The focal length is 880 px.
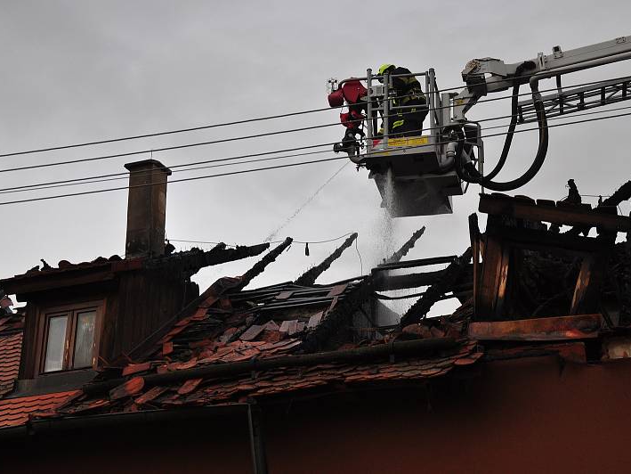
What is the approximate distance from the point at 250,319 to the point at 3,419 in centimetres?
398

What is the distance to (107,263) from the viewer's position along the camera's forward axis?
13720 millimetres

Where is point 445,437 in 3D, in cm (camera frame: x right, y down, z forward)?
(143, 220, 972)

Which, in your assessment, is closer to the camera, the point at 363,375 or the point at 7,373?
the point at 363,375

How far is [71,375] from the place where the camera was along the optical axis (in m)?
13.6

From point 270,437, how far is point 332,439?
827mm

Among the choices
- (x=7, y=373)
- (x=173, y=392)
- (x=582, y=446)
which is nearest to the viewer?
(x=582, y=446)

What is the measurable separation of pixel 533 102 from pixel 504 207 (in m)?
4.68

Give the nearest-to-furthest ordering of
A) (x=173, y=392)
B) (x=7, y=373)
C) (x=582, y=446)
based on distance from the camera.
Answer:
(x=582, y=446)
(x=173, y=392)
(x=7, y=373)

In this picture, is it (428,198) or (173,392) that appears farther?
(428,198)

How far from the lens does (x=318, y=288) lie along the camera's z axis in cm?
1517

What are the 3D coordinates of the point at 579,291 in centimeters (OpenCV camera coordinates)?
(301, 62, 1011)

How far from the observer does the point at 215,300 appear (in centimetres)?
1523

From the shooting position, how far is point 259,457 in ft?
32.7

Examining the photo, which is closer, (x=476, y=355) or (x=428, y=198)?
(x=476, y=355)

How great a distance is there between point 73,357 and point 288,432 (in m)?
4.71

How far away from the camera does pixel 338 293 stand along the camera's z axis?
1414 cm

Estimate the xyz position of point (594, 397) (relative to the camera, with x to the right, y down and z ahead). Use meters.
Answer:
(2.89, 1.66, 9.18)

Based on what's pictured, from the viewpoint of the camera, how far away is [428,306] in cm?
1260

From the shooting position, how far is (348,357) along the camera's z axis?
10.1 metres

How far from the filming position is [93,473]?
11700mm

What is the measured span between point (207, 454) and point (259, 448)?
4.22 feet

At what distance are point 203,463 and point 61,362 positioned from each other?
12.8 feet
